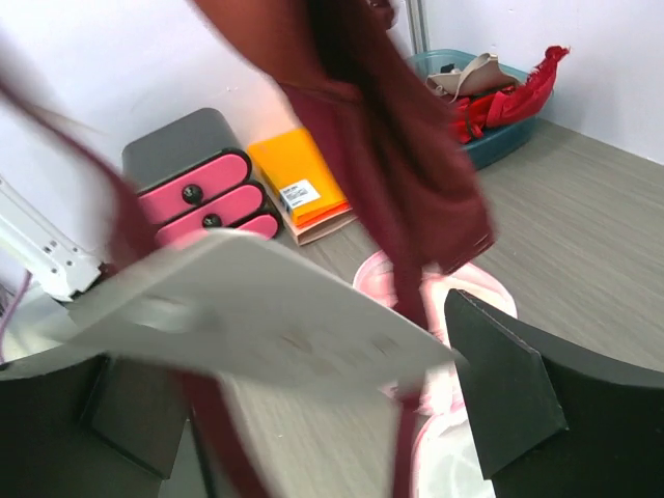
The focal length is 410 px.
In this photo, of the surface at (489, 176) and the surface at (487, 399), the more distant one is the surface at (489, 176).
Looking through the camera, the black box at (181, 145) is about 641 mm away.
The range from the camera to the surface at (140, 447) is 97 mm.
